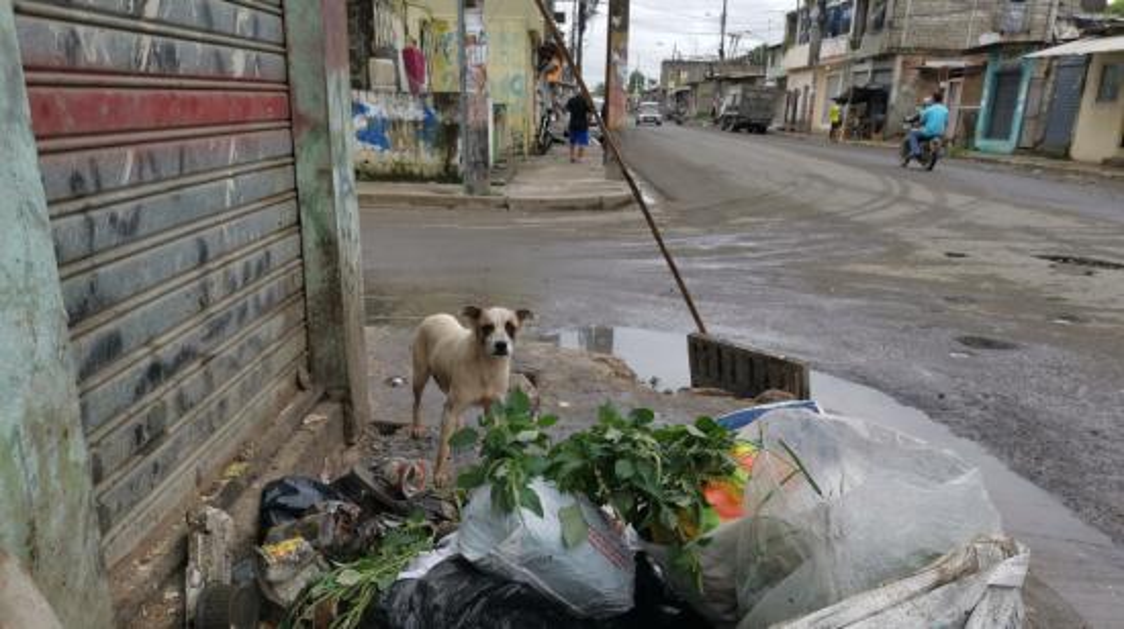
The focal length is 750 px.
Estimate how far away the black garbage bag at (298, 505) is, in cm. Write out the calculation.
Edges: (259, 529), (339, 492)
True size ≈ 30.9 cm
Size in pixels = √((339 - 259)² + (529 - 492)²) = 88 px
Depth = focal length × true size / size in pixels = 750 × 30.9 / 88 = 263.4 cm
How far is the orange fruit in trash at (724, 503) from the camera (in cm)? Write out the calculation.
Edges: (723, 480), (723, 521)
True size ≈ 12.2 cm
Size in pixels = 521 - 480 = 41 px
Depth = focal length × true size / size in pixels = 750 × 12.2 / 41 = 223.2 cm
